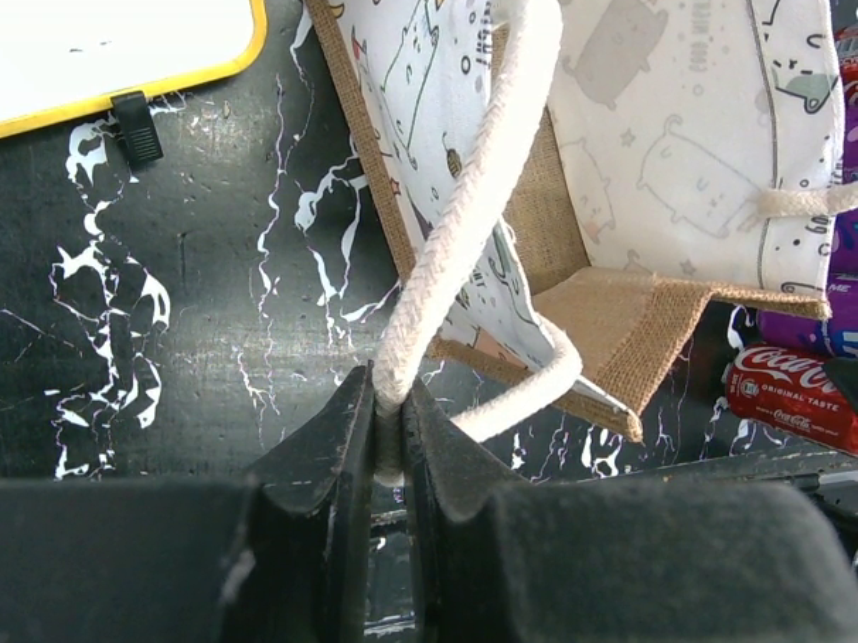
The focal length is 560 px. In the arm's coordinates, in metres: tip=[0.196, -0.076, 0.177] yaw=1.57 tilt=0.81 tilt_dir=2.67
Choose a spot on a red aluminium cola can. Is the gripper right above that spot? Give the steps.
Red aluminium cola can: at (778, 385)
Spot straight below the gripper: (262, 298)
Error right in the image ≈ 0.377 m
Error up in the image ≈ -0.082 m
Image right, in the arm's axes = (cos(yaw), sin(yaw)) = (cos(1.57), sin(1.57)) = (0.001, 1.000)
Image up, in the arm's axes = (-sin(yaw), cos(yaw)) = (-1.000, 0.001)
Move = error right × image right + error up × image up = 0.377 × (0.001, 1.000) + (-0.082) × (-1.000, 0.001) = (0.082, 0.377) m
New position = tip + move = (0.196, -0.076) + (0.082, 0.377) = (0.278, 0.301) m
Length of the move = √(0.082² + 0.377²) = 0.386 m
Lined up (within 0.02 m)? 0.386 ≥ 0.02, so no
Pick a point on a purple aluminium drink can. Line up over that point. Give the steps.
Purple aluminium drink can: at (834, 336)
Spot straight below the gripper: (262, 298)
Error right in the image ≈ 0.405 m
Error up in the image ≈ -0.042 m
Image right, in the arm's axes = (cos(yaw), sin(yaw)) = (cos(1.57), sin(1.57)) = (0.001, 1.000)
Image up, in the arm's axes = (-sin(yaw), cos(yaw)) = (-1.000, 0.001)
Move = error right × image right + error up × image up = 0.405 × (0.001, 1.000) + (-0.042) × (-1.000, 0.001) = (0.042, 0.405) m
New position = tip + move = (0.196, -0.076) + (0.042, 0.405) = (0.238, 0.329) m
Length of the move = √(0.042² + 0.405²) = 0.407 m
Already lined up (within 0.02 m)? 0.407 ≥ 0.02, so no
